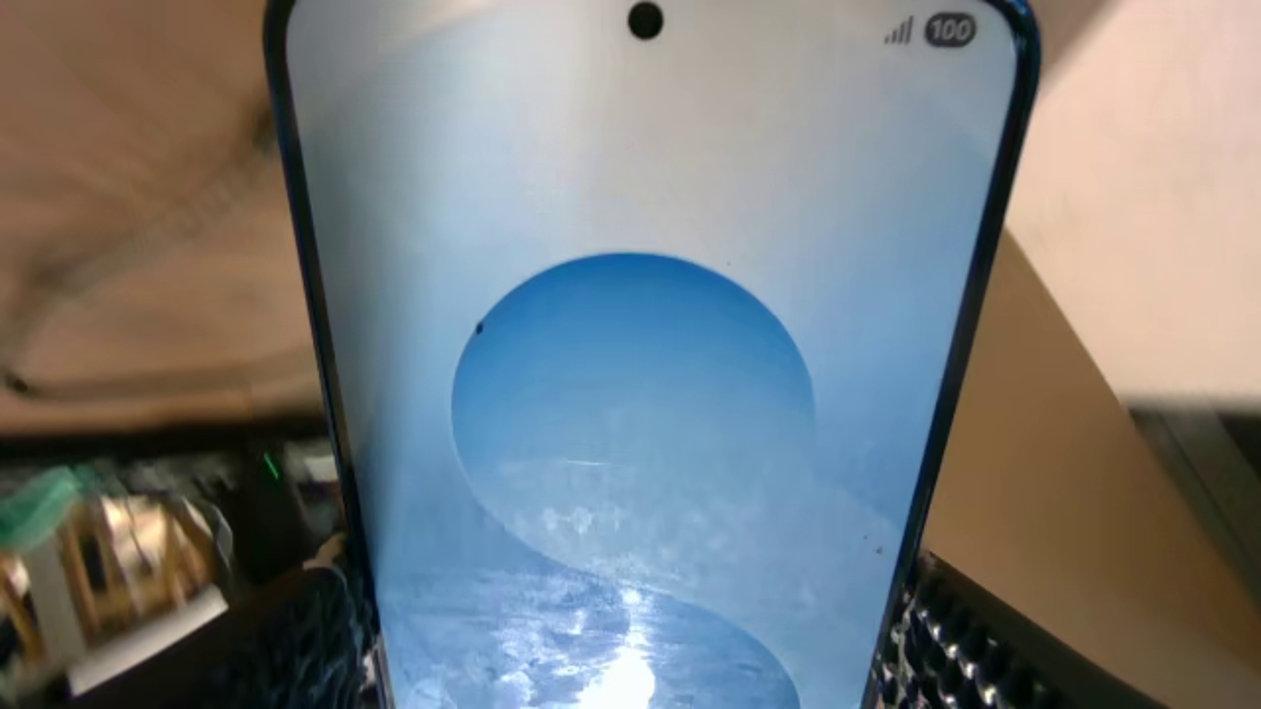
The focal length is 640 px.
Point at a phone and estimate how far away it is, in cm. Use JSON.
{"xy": [651, 203], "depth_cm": 6.7}
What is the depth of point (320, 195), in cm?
6.9
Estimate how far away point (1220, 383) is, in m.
0.621
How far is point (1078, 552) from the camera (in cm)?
79.9
